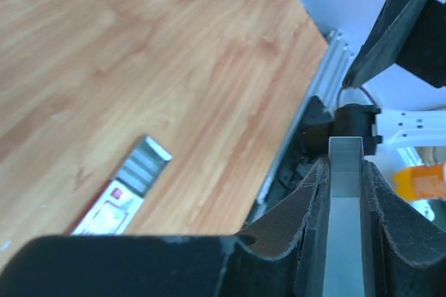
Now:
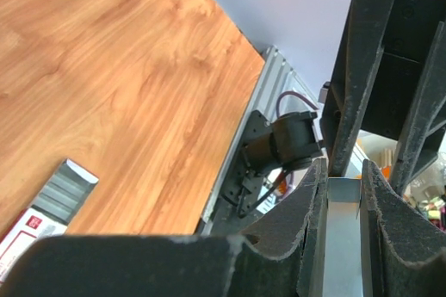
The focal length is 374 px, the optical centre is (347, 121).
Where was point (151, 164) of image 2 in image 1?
[217, 144]
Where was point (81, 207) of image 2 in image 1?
[155, 181]
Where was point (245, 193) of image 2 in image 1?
[298, 178]
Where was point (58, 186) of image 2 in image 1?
[138, 160]
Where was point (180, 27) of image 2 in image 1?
[253, 7]
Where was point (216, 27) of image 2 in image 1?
[286, 8]
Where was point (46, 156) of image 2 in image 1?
[130, 131]
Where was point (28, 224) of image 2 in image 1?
[112, 194]
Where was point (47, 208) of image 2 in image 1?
[128, 181]
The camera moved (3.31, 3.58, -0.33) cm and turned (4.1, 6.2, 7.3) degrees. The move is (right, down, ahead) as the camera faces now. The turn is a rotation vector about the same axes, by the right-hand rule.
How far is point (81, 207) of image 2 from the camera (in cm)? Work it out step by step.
Match in image 1: (155, 181)
Lens distortion: small
With the camera's turn undone = (155, 181) rotated by (-4.1, -6.2, -7.3) degrees = (109, 242)
Disparity in y = 242 - 207 = 35 px
Pixels from centre = 242 - 121 = 121 px
Depth = (focal length * move down - pixels from centre * move ahead) / disparity = (374 * 3.58 - 121 * (-0.33)) / 35 = (1338.92 - (-39.93)) / 35 = 1378.85 / 35 = 39.4 cm
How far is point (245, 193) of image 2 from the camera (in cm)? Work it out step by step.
Match in image 1: (298, 178)
Lens distortion: small
With the camera's turn undone = (298, 178) rotated by (-4.1, -6.2, -7.3) degrees = (265, 216)
Disparity in y = 216 - 193 = 23 px
Pixels from centre = 216 - 121 = 95 px
Depth = (focal length * move down - pixels from centre * move ahead) / disparity = (374 * 3.58 - 95 * (-0.33)) / 23 = (1338.92 - (-31.35)) / 23 = 1370.27 / 23 = 59.6 cm
